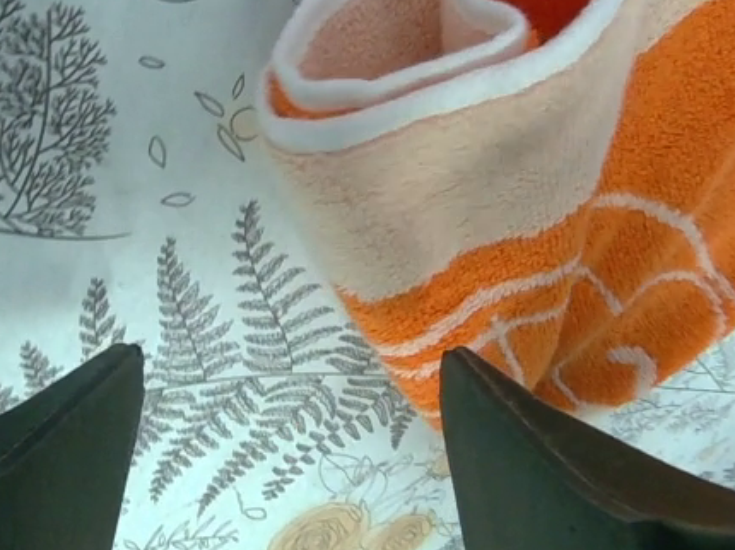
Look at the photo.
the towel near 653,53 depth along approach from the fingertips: 0.07 metres
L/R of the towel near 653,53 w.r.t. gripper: right
